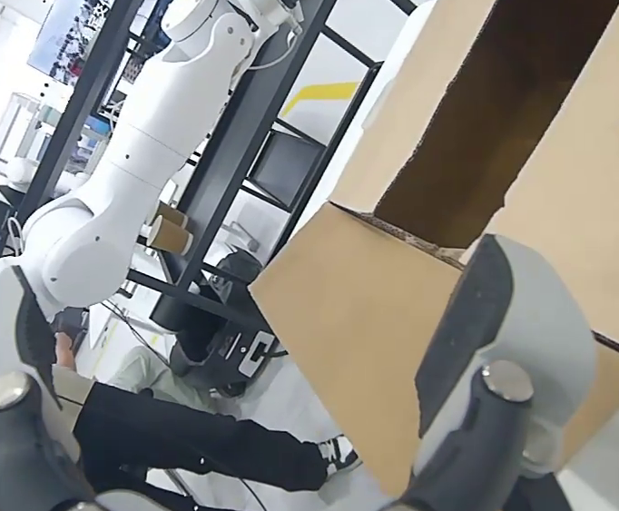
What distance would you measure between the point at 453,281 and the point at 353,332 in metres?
0.08

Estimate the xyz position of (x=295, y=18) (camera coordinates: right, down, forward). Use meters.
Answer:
(-0.015, -0.266, 0.478)

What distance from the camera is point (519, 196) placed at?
274mm

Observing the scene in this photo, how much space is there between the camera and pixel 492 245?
0.10m

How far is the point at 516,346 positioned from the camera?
0.08 metres

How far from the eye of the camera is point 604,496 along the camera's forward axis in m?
0.32

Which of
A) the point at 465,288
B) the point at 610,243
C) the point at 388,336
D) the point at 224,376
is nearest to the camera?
the point at 465,288

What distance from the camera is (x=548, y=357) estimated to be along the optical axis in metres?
0.08

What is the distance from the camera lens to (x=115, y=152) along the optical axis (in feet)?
1.45

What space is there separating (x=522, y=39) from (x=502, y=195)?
0.520 ft

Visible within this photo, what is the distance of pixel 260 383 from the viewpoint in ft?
5.84

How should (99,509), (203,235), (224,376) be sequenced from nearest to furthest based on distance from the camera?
1. (99,509)
2. (203,235)
3. (224,376)

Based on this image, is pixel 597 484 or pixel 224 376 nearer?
pixel 597 484

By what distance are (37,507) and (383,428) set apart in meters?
0.22

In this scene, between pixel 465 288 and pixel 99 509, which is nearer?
pixel 99 509

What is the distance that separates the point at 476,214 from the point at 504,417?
45.4cm

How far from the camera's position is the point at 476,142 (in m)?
0.48

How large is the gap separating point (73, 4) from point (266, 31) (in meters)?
3.18

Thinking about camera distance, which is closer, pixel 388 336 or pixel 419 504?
pixel 419 504

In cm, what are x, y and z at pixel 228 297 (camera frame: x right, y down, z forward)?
(-26.7, 15.3, 143.3)

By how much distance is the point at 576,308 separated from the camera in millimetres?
84

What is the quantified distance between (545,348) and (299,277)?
31.5 centimetres

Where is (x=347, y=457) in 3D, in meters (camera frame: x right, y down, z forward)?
(0.101, 0.574, 1.279)
